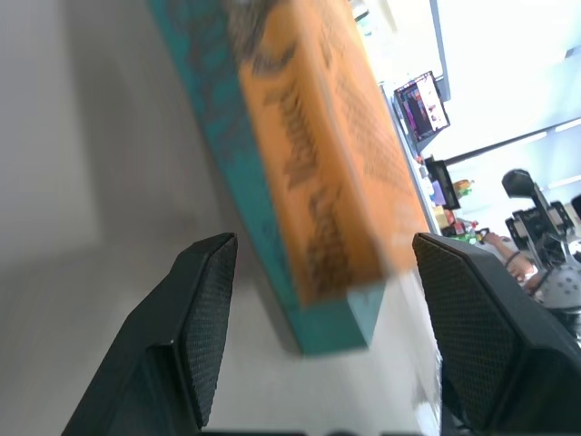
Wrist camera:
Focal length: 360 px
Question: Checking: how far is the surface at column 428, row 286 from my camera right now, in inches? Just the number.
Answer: 3.7

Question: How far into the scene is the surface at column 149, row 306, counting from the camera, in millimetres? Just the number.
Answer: 69

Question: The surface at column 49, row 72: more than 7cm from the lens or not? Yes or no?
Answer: Yes.

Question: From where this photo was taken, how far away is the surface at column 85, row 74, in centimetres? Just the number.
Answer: 10.6

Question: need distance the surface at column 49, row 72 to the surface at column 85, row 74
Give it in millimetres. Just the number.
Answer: 11

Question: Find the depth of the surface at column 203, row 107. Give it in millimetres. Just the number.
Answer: 143

